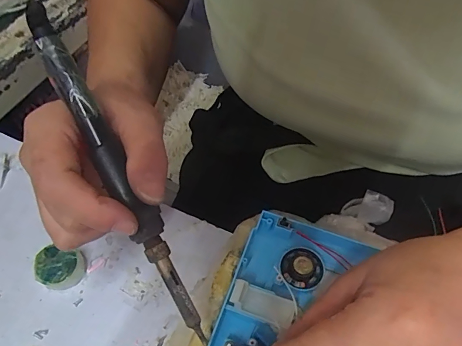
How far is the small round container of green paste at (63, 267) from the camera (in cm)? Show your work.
Endpoints: (33, 267), (86, 267)
Actual size ~ 4.0 cm
Apparent size = 86 - 33 = 53 px
Focal length ~ 370 px
Distance from the camera = focal length * actual size / apparent size = 370 * 4.0 / 53 = 27.9 cm
